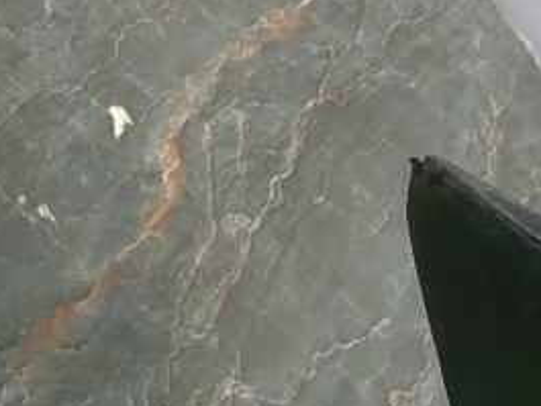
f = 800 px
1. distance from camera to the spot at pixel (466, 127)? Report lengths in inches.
12.1 in
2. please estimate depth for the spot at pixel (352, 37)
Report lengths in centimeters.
29.7 cm
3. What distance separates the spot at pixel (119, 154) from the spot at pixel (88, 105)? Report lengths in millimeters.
18 mm
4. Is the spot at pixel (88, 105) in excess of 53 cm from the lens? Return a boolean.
false
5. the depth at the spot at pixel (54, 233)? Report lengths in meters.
0.218 m
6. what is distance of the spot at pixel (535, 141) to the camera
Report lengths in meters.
0.323 m
